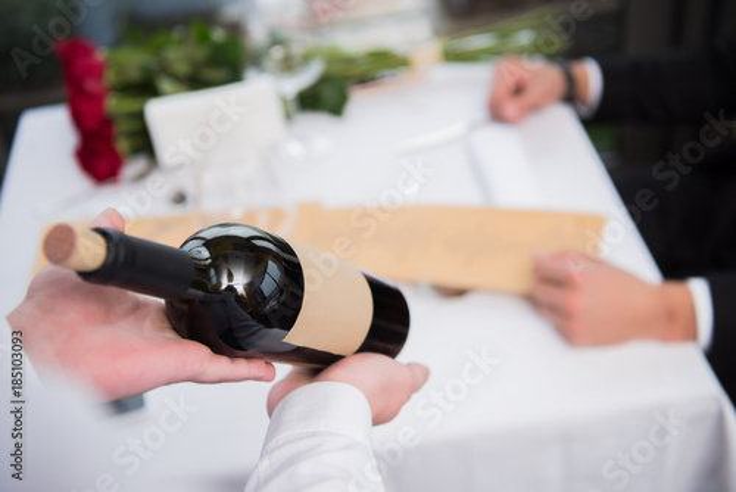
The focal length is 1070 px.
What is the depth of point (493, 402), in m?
0.848
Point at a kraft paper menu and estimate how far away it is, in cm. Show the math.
Position in the image: (414, 240)
Endpoints: (131, 227), (595, 249)
Apparent span = √((595 − 131)² + (249 − 227)²) = 465 px
Physical span ≈ 41.8 cm
Depth = focal length × physical span / apparent span = 1070 × 41.8 / 465 = 96.2 cm
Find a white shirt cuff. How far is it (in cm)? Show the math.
Position in the image: (323, 413)
Endpoints: (271, 417), (370, 410)
Apparent span = √((370 − 271)² + (417 − 410)²) = 99 px
Physical span ≈ 6.8 cm
Depth = focal length × physical span / apparent span = 1070 × 6.8 / 99 = 73.5 cm
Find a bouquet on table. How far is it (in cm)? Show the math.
Position in the image: (174, 72)
Endpoints: (68, 99), (407, 58)
Apparent span = √((407 − 68)² + (99 − 58)²) = 341 px
Physical span ≈ 37.9 cm
Depth = focal length × physical span / apparent span = 1070 × 37.9 / 341 = 118.9 cm
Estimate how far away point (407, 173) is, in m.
1.106
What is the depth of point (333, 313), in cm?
70.2
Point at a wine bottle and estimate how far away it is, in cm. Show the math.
Position in the image: (245, 290)
Endpoints: (44, 243), (407, 329)
Apparent span = √((407 − 44)² + (329 − 243)²) = 373 px
Physical span ≈ 23.6 cm
Depth = focal length × physical span / apparent span = 1070 × 23.6 / 373 = 67.7 cm
